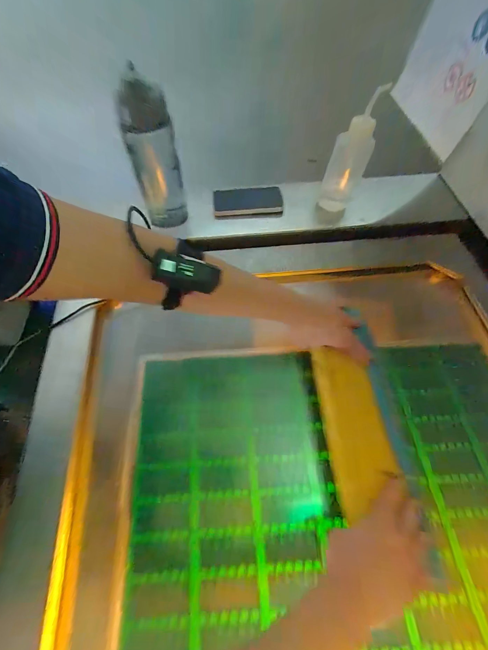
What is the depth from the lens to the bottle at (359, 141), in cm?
57.4
